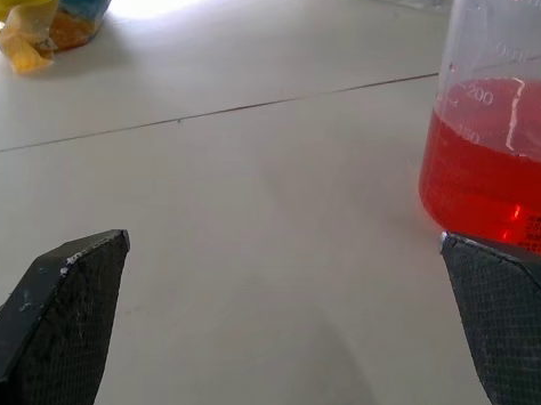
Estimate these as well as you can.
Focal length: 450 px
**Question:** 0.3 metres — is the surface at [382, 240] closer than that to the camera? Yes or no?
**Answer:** Yes.

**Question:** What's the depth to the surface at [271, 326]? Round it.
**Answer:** 0.14 metres.

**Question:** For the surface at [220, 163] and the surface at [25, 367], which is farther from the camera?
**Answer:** The surface at [220, 163].

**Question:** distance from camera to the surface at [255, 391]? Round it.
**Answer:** 0.12 metres.

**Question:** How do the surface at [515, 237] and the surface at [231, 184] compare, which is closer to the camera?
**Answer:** The surface at [515, 237].

